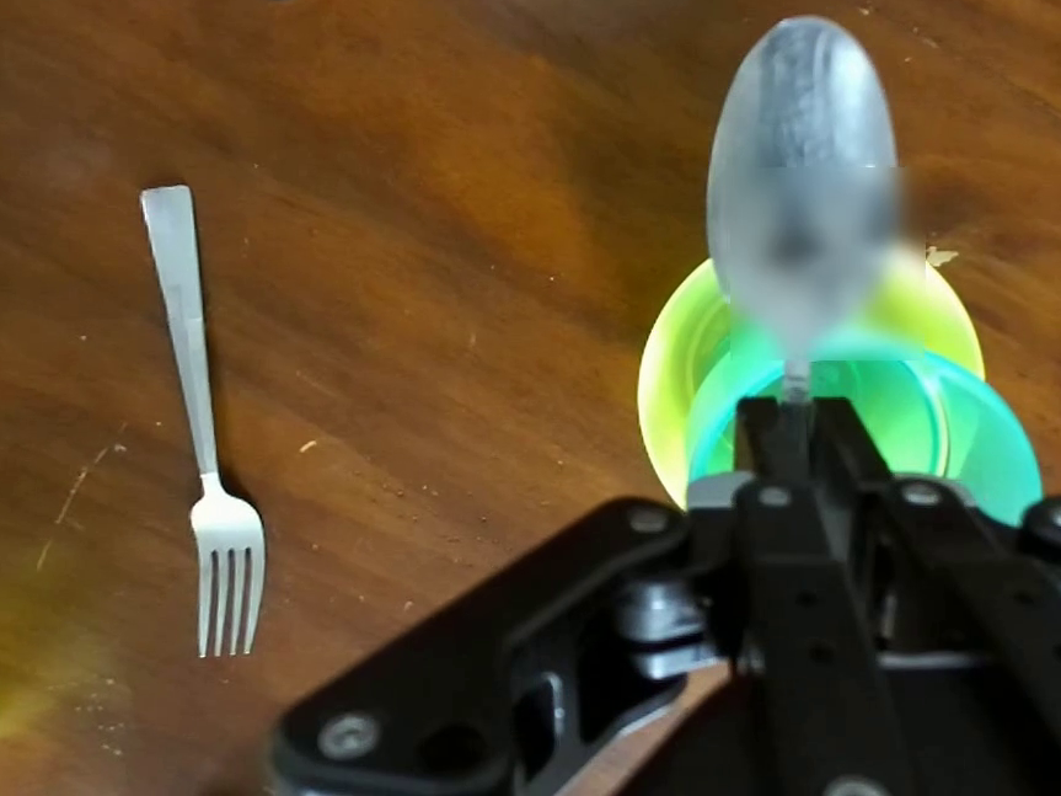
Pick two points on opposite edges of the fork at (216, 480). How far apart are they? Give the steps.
Physical size ≈ 19.3 cm
Edge pixels: (179, 185), (239, 655)
Size in the image = √((239 - 179)² + (655 - 185)²) = 474 px
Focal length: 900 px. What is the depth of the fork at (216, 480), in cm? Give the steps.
Depth = focal length · physical size / size in the image = 900 · 19.3 / 474 = 36.6 cm
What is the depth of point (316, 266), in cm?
35.2
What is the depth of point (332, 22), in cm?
33.7
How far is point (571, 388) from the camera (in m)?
0.36
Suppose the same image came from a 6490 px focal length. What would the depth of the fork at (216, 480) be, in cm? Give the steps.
Depth = focal length · physical size / size in the image = 6490 · 19.3 / 474 = 264.3 cm
